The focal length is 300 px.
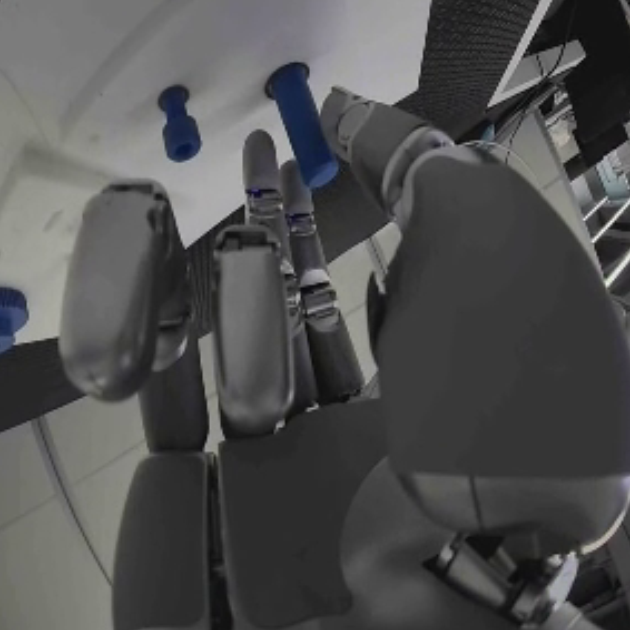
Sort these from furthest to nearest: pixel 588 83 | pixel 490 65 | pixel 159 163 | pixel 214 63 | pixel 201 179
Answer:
pixel 588 83, pixel 490 65, pixel 201 179, pixel 159 163, pixel 214 63

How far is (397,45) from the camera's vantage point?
0.13 metres

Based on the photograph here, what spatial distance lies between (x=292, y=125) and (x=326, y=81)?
0.151 ft

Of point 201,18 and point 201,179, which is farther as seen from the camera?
point 201,179

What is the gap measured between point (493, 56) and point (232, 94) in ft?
0.81

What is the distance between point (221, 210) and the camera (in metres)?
0.23

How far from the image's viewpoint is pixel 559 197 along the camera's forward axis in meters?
0.94

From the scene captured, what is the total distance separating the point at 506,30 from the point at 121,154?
280 millimetres

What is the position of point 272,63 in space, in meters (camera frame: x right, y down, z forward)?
(-0.021, -0.083, 0.108)

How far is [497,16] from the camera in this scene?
14.1 cm

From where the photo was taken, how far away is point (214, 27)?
0.08 meters

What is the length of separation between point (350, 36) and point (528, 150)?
4.196ft

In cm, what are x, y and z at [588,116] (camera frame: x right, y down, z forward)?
(89.3, -48.0, 60.8)

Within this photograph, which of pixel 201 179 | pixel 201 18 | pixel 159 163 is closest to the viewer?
pixel 201 18

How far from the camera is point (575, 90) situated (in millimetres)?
586

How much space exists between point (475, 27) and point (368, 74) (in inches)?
3.71

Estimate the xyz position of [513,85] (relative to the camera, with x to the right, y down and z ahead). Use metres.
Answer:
(0.303, -0.275, 0.332)

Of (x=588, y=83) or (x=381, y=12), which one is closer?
(x=381, y=12)

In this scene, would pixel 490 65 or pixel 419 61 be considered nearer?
pixel 419 61

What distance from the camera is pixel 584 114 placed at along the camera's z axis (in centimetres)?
61.3

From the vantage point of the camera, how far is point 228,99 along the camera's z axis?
0.380 feet

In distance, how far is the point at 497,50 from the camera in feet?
0.62

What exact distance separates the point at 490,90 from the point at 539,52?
22.1 centimetres
